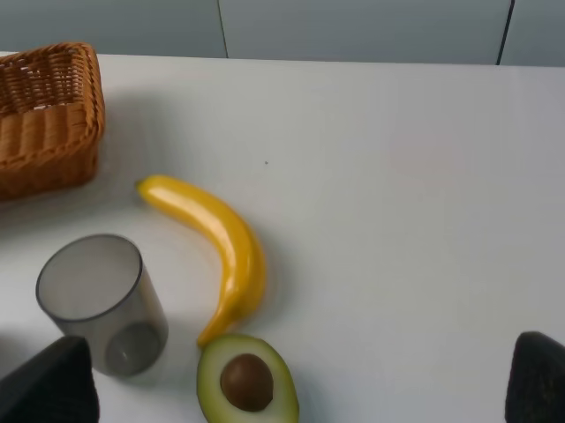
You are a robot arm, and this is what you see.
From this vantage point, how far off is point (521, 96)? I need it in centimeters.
57.0 cm.

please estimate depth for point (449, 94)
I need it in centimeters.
57.8 cm.

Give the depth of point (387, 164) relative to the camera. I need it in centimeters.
51.9 cm.

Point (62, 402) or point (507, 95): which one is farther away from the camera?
Point (507, 95).

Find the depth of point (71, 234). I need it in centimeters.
48.8 cm.

